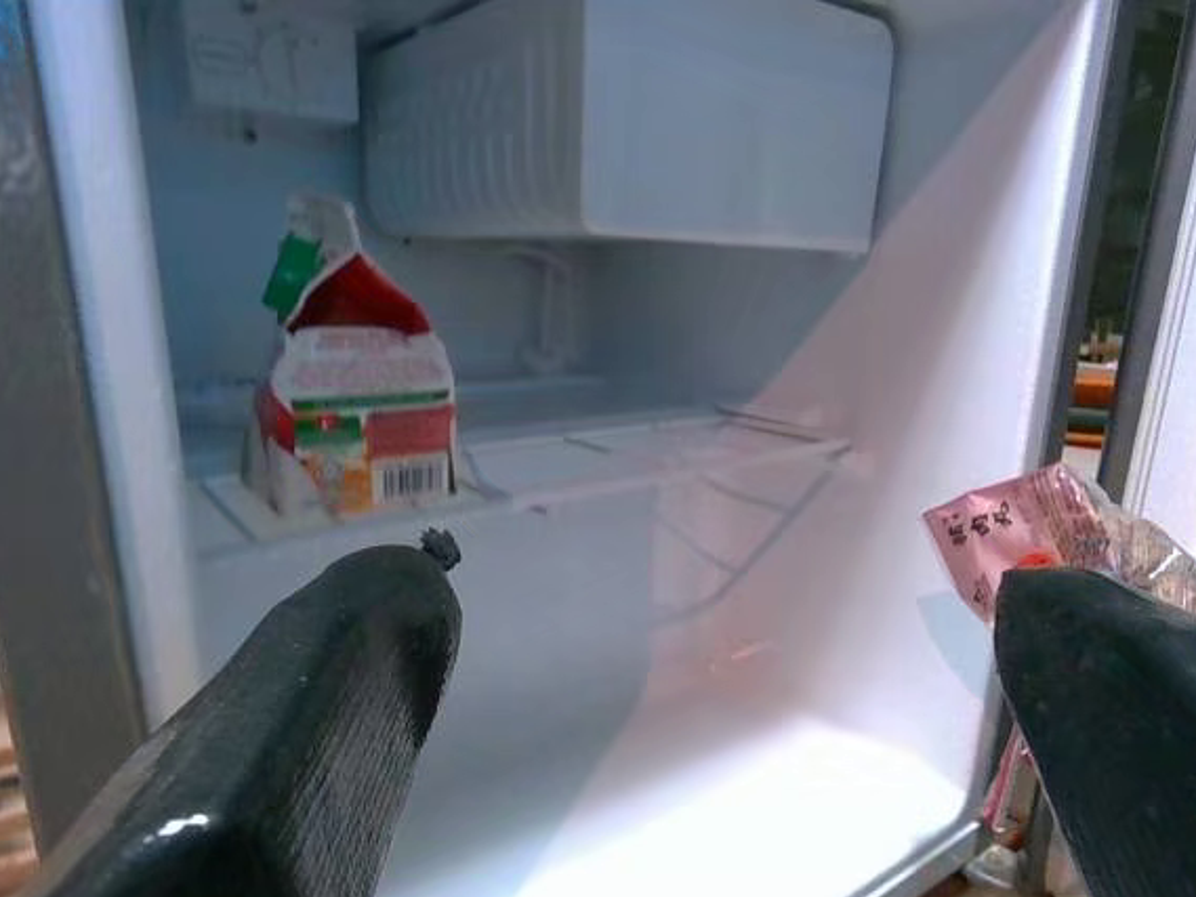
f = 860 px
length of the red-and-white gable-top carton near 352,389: 11 cm
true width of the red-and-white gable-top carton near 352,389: 6 cm
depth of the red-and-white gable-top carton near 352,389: 33 cm
